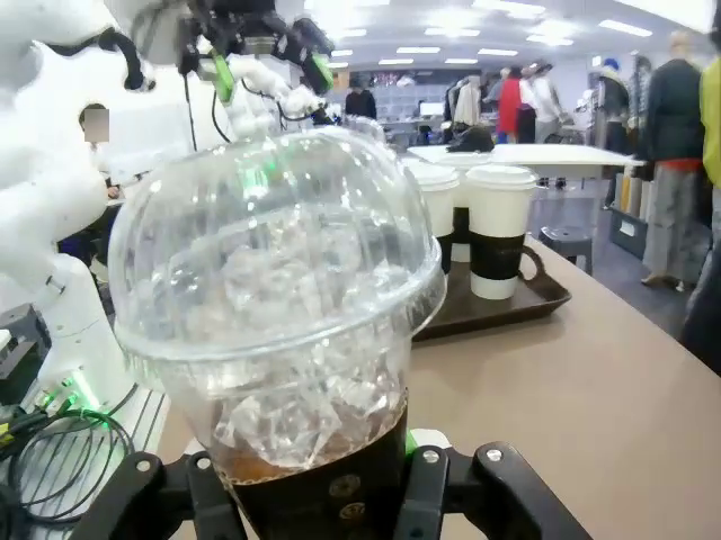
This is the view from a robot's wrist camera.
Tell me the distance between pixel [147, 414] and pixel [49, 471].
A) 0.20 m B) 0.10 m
A
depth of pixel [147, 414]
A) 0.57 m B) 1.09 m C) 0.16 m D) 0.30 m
A
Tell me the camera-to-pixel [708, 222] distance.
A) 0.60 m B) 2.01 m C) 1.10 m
B
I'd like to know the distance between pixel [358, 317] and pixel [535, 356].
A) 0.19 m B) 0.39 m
B
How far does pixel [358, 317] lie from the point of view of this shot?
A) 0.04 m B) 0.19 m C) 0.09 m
C
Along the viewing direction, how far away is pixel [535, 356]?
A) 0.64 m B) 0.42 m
B
